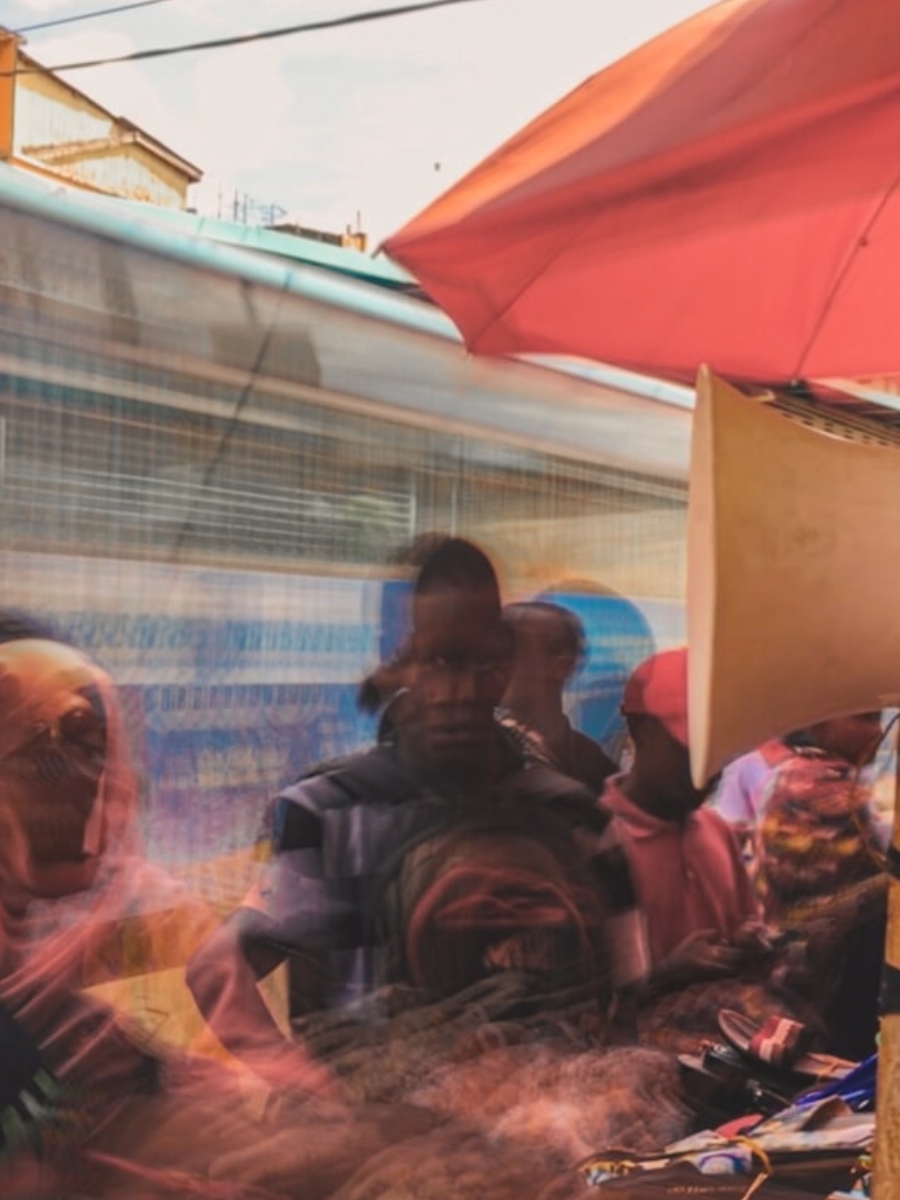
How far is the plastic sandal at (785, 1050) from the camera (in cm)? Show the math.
Edge pixels: (716, 1014), (845, 1073)
Actual span ≈ 22.4 cm
Span in the image = √((845 - 716)² + (1073 - 1014)²) = 142 px
Focal length ≈ 1420 px
Distance from the camera = focal length · actual span / span in the image = 1420 · 22.4 / 142 = 224.0 cm
